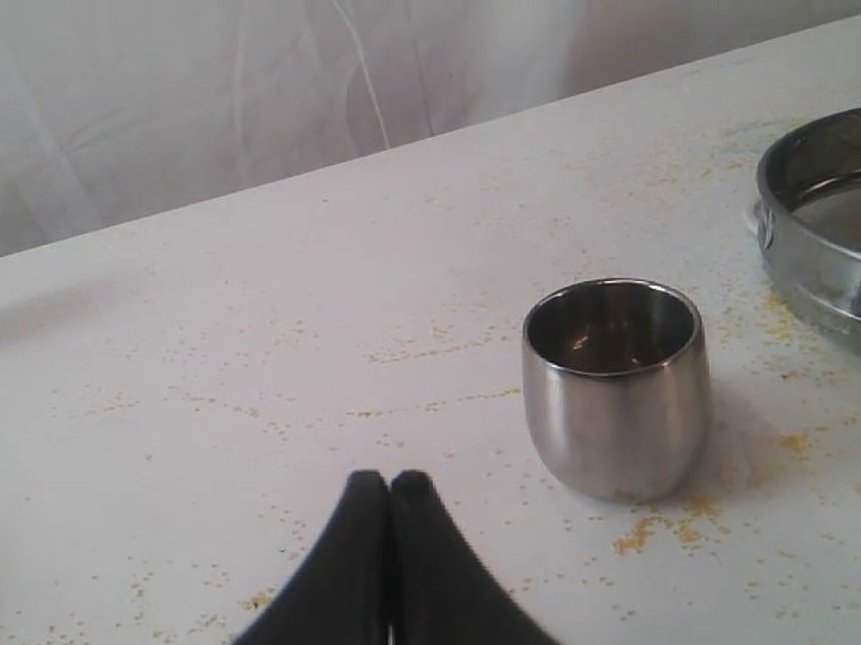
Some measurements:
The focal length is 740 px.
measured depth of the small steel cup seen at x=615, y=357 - 325 millimetres
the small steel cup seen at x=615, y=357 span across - 70 millimetres
